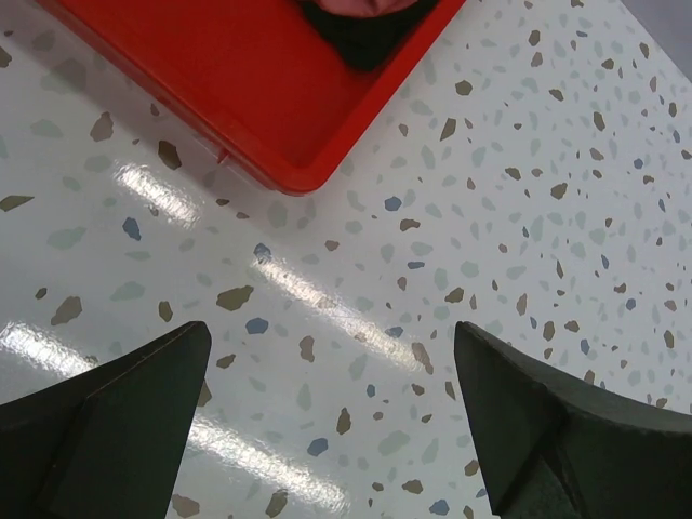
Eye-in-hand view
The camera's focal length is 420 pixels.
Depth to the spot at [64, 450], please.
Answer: 7.3 centimetres
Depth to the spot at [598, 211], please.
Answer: 43.5 centimetres
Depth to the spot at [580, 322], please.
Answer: 41.3 centimetres
